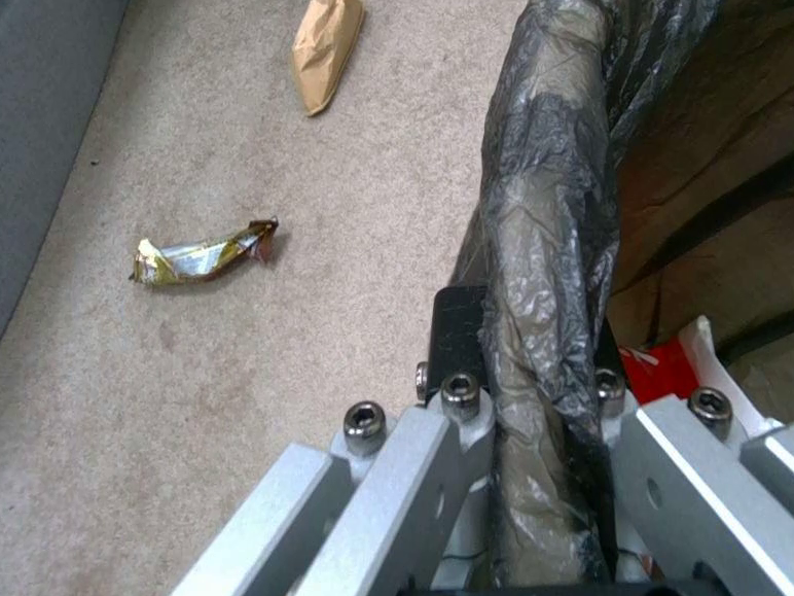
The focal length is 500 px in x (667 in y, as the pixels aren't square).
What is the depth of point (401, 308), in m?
0.569
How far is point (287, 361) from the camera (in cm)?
55.6
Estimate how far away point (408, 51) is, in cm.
79.3
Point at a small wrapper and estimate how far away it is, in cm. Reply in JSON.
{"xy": [203, 260], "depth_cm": 61.1}
